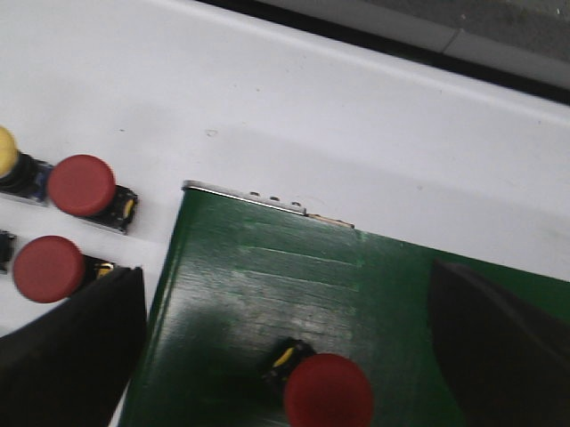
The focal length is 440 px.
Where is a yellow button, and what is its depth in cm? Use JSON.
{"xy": [9, 150], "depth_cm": 25.8}
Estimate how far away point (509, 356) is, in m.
0.078
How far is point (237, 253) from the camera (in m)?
0.267
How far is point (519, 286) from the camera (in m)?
0.283
